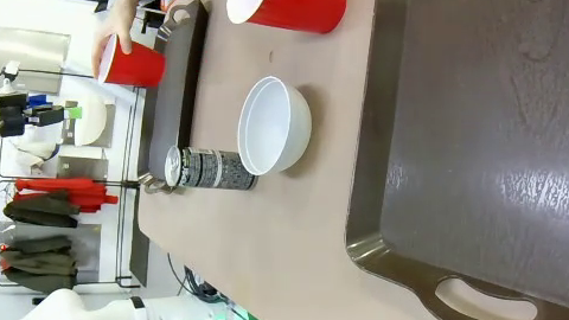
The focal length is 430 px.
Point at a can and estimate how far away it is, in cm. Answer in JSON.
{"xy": [189, 167], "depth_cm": 51.4}
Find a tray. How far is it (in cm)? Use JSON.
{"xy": [520, 154], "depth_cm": 28.1}
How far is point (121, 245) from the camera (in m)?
3.947
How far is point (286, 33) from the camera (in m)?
0.539
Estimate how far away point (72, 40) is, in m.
3.313
